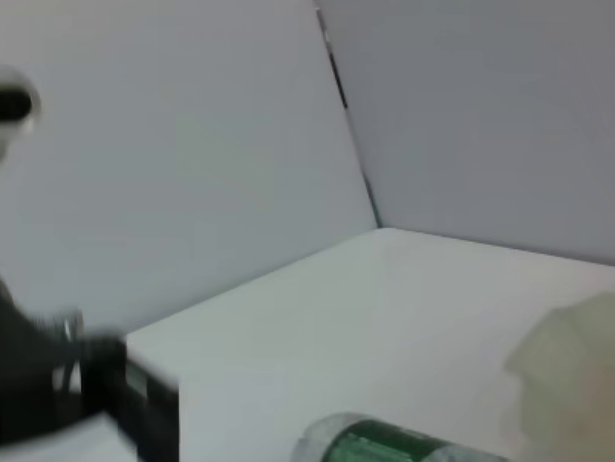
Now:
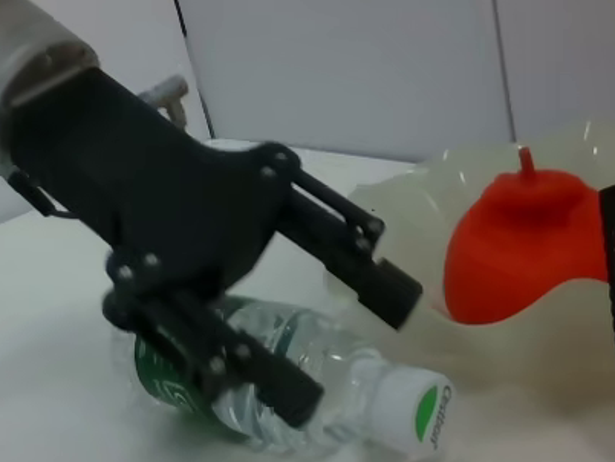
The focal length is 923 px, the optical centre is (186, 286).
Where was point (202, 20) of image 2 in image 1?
[368, 111]
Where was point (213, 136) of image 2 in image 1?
[379, 224]
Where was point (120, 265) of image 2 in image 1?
moved
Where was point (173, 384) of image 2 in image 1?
out of view
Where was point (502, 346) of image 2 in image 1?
out of view
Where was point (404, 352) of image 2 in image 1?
out of view
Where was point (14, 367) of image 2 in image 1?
out of view
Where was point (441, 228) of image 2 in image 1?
out of view
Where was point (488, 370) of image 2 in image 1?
out of view
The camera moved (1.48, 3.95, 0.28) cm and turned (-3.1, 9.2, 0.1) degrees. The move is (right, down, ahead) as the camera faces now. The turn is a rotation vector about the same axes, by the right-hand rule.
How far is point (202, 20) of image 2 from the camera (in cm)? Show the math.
Same point in image 1: (368, 111)
Lens distortion: small
Corrected for the turn = (368, 111) rotated by (3.1, -9.2, -0.1) degrees = (218, 62)
Parallax in y = 62 − 20 = 42 px
Pixels from centre = 62 − 286 = -224 px
Depth = (focal length × move down − pixels from centre × move ahead) ÷ parallax = (923 × 3.95 − (-224) × 0.28) ÷ 42 = (3645.85 − (-62.72)) ÷ 42 = 3708.57 ÷ 42 = 88.3 cm
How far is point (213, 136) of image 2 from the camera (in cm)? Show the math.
Same point in image 1: (379, 224)
Lens distortion: small
Corrected for the turn = (379, 224) rotated by (3.1, -9.2, -0.1) degrees = (228, 175)
Parallax in y = 175 − 136 = 39 px
Pixels from centre = 175 − 286 = -111 px
Depth = (focal length × move down − pixels from centre × move ahead) ÷ parallax = (923 × 3.95 − (-111) × 0.28) ÷ 39 = (3645.85 − (-31.08)) ÷ 39 = 3676.93 ÷ 39 = 94.3 cm
